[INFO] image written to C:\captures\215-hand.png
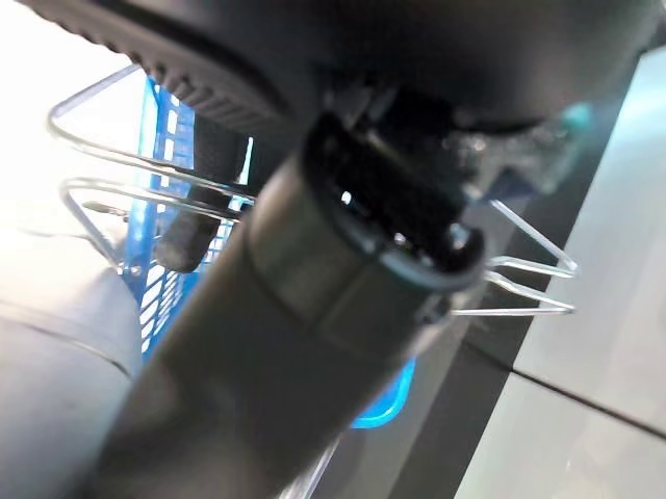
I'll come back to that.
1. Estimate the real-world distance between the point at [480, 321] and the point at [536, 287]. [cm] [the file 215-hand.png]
about 16.2 centimeters
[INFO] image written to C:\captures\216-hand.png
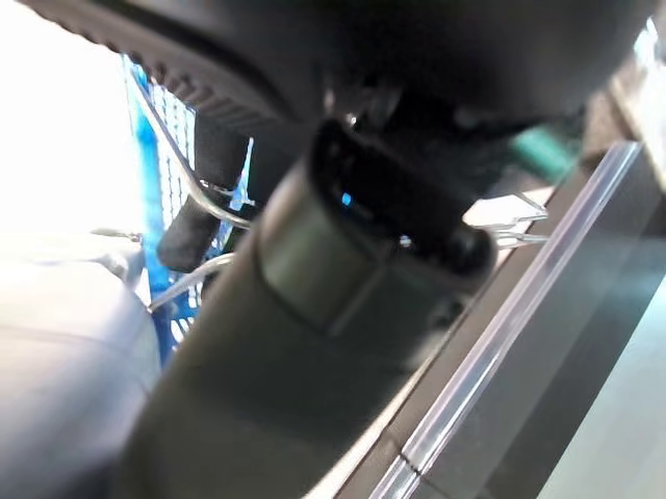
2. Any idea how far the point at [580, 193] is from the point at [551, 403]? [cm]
about 44.5 centimeters
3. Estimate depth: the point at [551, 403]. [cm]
about 62.6 centimeters
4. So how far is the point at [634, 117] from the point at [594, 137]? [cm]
about 8.4 centimeters
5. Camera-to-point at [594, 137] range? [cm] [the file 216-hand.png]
about 72.1 centimeters
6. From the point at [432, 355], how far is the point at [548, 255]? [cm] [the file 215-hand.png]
about 34.1 centimeters
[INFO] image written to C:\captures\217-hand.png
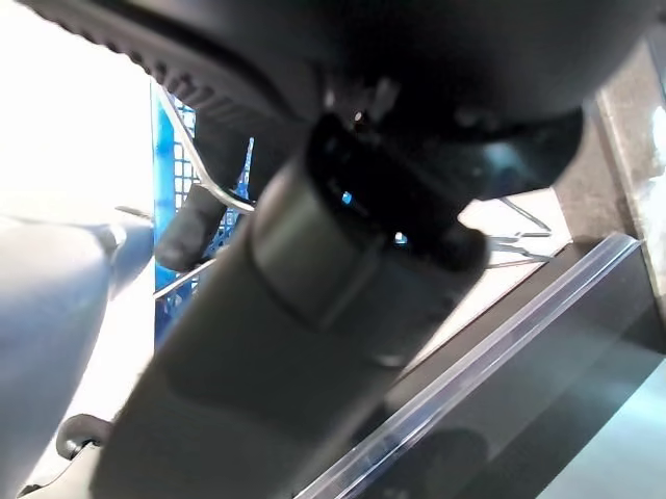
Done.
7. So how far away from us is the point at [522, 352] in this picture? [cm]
about 54.1 centimeters
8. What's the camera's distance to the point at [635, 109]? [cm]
about 57.5 centimeters
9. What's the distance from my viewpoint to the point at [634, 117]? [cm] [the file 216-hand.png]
about 64.0 centimeters
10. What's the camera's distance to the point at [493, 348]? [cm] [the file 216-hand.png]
about 58.8 centimeters
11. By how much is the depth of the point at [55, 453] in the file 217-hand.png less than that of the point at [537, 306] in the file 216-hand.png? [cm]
15.3 centimeters
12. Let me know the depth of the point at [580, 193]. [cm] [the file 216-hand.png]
about 67.6 centimeters
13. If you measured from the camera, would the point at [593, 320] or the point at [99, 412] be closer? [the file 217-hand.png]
the point at [99, 412]
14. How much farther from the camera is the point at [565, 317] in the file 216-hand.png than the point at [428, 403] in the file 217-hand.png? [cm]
10.1 centimeters
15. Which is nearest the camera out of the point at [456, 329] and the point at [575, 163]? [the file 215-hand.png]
the point at [456, 329]
